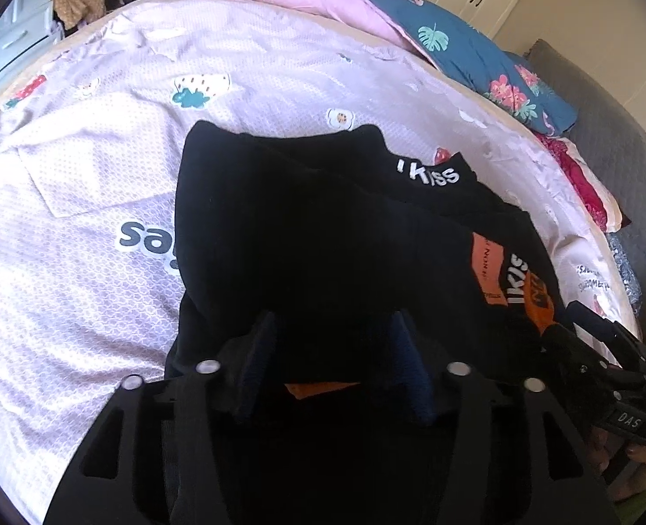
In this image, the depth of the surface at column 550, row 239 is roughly 323 millimeters.
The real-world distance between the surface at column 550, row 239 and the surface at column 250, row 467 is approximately 481 millimeters.
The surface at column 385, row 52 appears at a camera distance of 465 millimeters.
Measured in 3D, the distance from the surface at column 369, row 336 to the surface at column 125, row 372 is 129 millimeters.
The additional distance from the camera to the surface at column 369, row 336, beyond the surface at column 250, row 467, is 53 millimeters.
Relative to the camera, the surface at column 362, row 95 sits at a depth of 308 millimeters.
